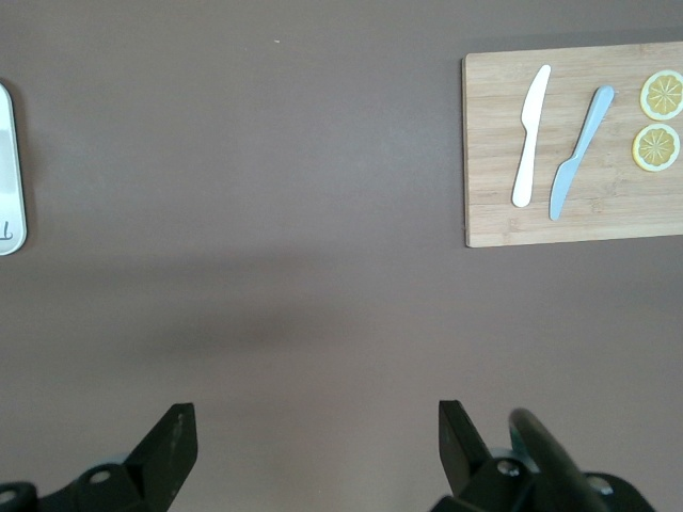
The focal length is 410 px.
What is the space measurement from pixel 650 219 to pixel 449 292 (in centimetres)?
27.5

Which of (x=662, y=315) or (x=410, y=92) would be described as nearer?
(x=410, y=92)

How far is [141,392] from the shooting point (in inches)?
22.11

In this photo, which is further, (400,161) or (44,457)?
(44,457)

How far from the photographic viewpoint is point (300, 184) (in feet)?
1.729

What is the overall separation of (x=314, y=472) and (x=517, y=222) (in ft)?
1.450

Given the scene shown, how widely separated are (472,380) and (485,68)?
0.406m

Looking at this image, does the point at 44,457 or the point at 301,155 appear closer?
the point at 301,155

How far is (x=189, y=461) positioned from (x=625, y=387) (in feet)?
2.082

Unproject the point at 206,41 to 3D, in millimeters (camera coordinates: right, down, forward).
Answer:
(-168, -264, 500)

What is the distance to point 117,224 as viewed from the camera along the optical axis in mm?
529

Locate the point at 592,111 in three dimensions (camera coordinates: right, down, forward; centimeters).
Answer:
(30.6, -18.0, 50.4)

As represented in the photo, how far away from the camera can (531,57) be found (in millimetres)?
496

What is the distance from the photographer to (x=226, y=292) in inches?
21.45

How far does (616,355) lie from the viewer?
0.568 meters

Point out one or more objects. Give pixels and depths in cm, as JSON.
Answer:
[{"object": "cutting board", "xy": [571, 149], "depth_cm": 51.3}]

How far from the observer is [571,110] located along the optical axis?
506mm

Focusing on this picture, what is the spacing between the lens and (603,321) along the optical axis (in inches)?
22.09
